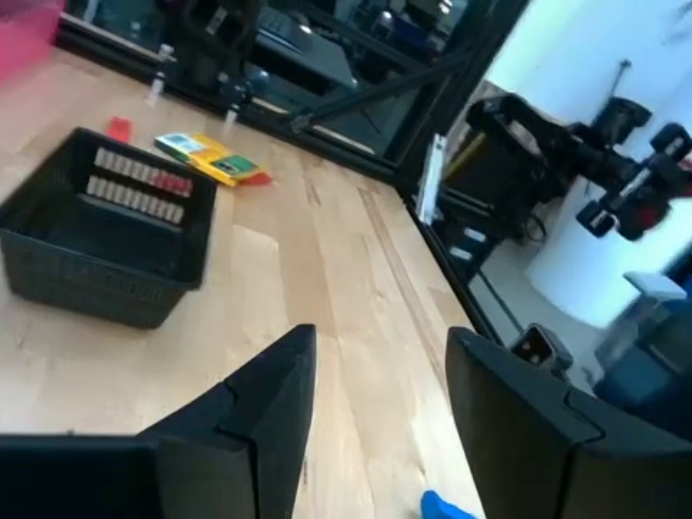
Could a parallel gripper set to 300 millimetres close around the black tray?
Yep.
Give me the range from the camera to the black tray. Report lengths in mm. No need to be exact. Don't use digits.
Three hundred sixty millimetres.
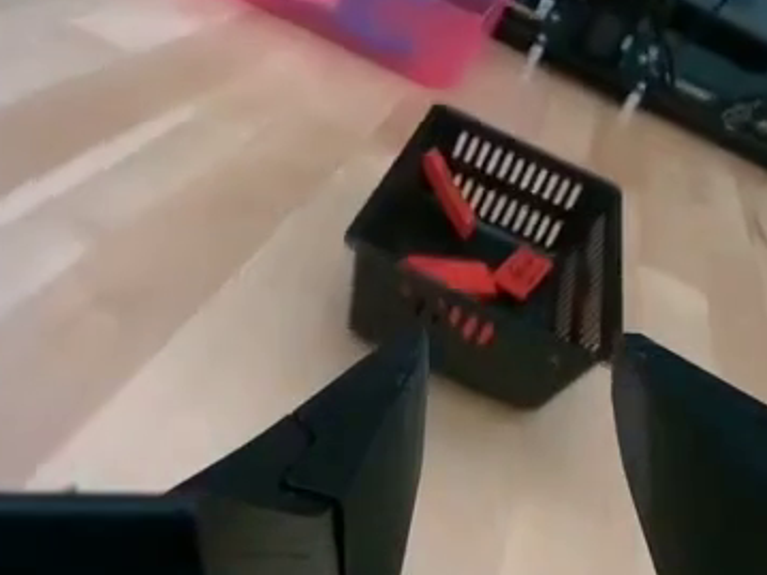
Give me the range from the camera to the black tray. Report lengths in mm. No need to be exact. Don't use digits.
Two hundred sixty-eight millimetres.
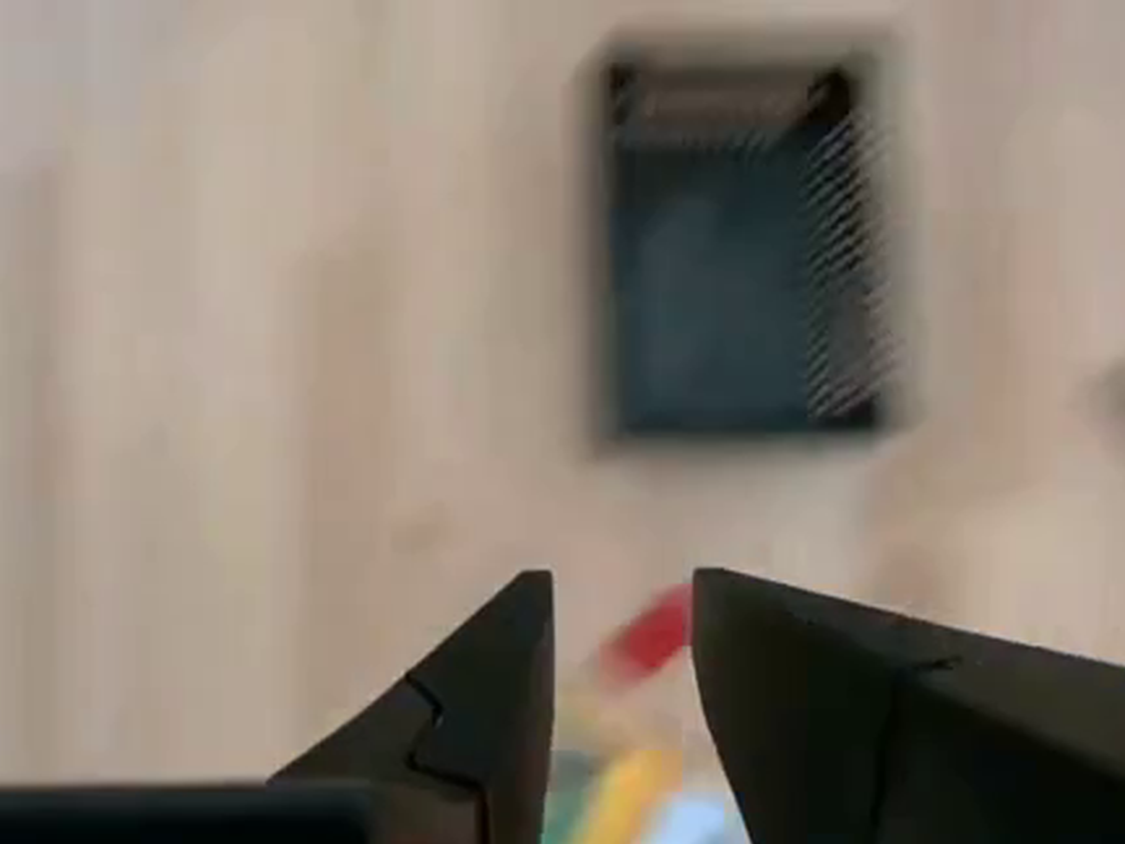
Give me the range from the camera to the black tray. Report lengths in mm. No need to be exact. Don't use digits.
Three hundred sixty-five millimetres.
